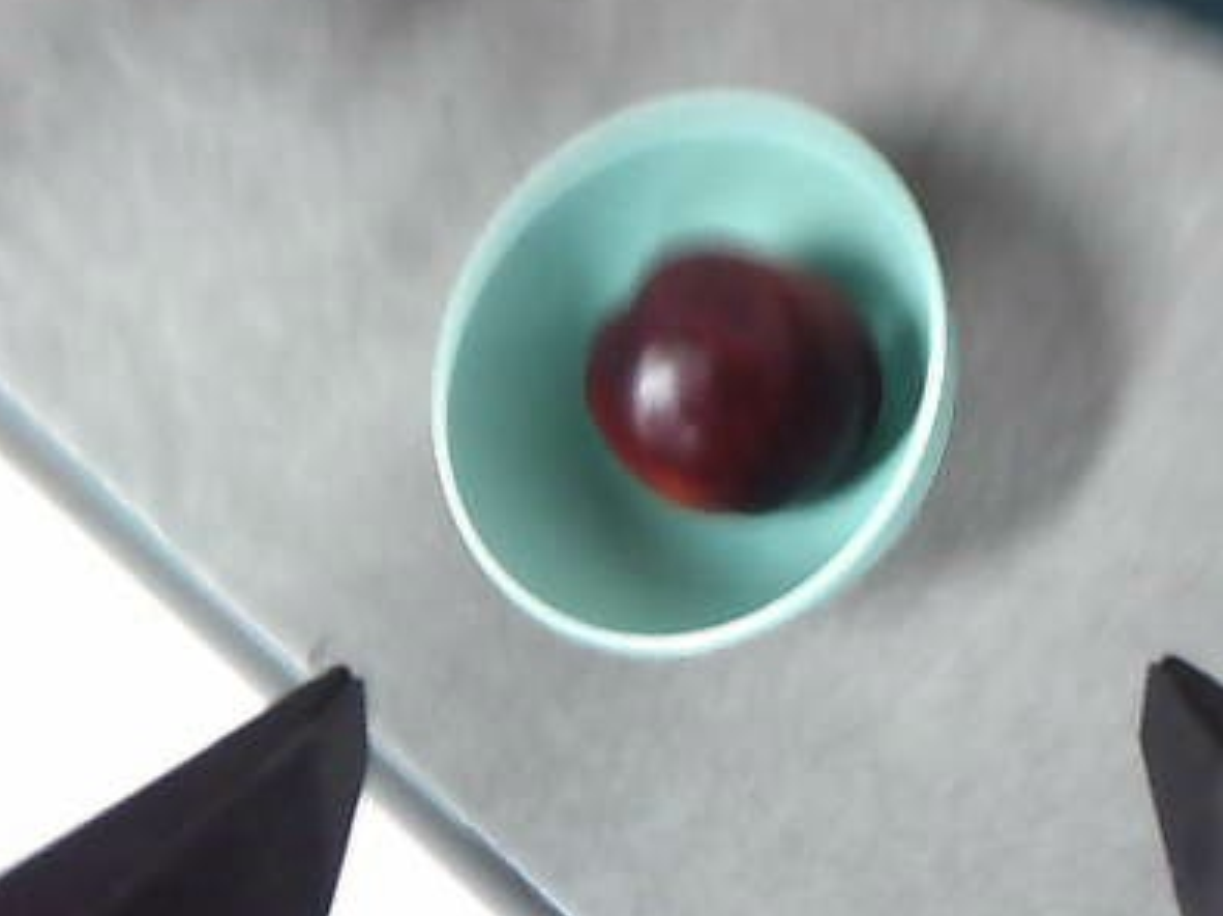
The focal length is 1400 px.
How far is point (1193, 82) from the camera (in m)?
0.32
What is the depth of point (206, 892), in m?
0.09
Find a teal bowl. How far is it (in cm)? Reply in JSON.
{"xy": [637, 575], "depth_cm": 31.4}
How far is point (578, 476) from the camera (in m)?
0.33
